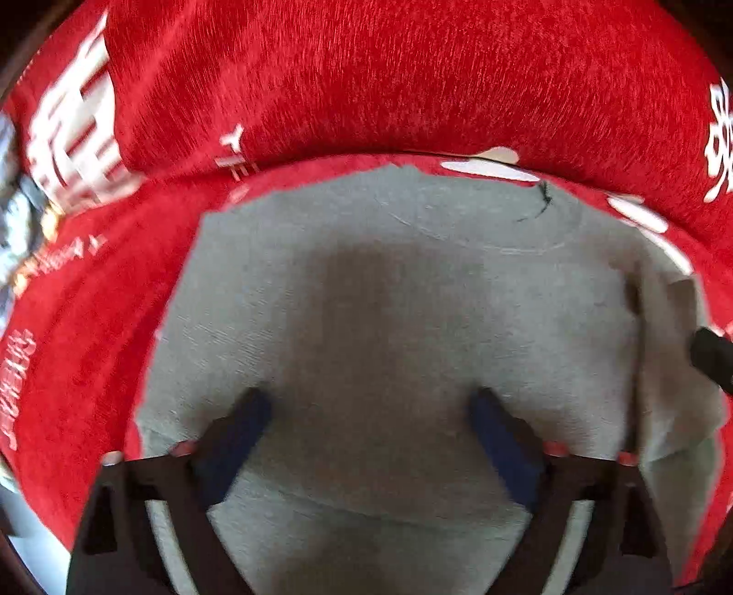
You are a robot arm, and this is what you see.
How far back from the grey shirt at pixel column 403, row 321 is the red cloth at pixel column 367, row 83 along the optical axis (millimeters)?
26
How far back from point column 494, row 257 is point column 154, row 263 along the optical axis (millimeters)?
63
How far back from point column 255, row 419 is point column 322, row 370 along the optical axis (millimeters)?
27
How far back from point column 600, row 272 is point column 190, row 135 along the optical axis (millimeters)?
69
